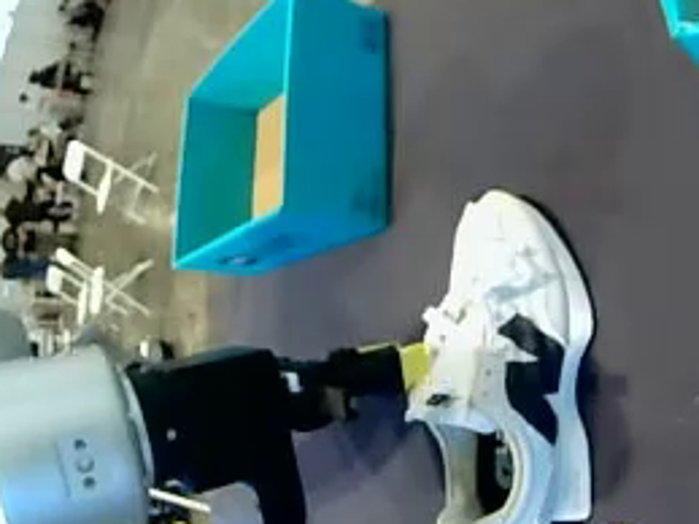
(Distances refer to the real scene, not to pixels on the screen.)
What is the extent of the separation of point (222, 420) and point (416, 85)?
0.48 meters

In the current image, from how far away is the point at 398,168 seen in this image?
648 millimetres

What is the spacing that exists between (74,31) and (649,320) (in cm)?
805.1

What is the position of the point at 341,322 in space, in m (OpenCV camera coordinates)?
(-0.010, 0.076, 0.713)

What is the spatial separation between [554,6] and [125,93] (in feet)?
20.04

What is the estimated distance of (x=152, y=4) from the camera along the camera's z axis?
5537 millimetres

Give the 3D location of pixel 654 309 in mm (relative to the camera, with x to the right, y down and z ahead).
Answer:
(225, 31, 378)

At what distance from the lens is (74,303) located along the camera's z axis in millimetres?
5011

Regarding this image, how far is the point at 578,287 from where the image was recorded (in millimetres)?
422

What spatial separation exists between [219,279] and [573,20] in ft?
2.60

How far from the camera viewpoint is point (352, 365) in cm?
31.6

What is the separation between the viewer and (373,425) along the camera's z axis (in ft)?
2.10

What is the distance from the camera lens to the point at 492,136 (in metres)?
0.53

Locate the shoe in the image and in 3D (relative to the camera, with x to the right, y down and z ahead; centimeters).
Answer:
[511, 371], at (11.6, 7.8, 39.2)

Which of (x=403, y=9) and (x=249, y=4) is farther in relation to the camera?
(x=249, y=4)

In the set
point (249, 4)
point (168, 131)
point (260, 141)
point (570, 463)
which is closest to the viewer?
point (570, 463)

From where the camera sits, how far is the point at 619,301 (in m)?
0.40

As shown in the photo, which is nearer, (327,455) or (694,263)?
(694,263)
